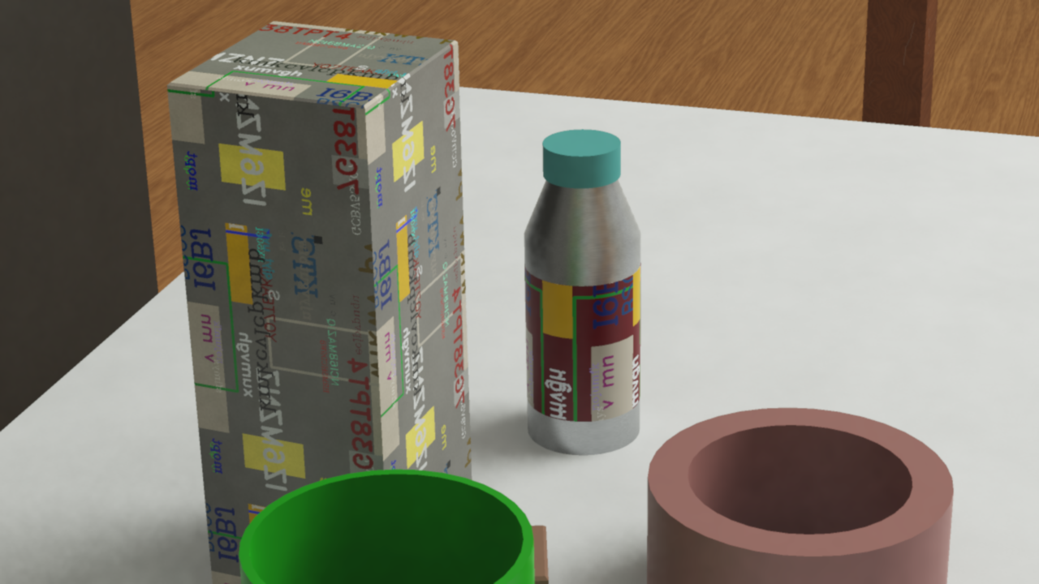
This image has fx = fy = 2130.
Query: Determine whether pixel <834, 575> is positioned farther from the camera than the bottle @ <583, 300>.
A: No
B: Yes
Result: A
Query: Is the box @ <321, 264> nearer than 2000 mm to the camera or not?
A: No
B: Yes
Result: B
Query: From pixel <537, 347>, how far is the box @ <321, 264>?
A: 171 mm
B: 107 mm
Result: A
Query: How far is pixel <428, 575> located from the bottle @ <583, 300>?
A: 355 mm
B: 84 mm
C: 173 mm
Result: C
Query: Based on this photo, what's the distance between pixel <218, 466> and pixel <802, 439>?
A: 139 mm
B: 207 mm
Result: B
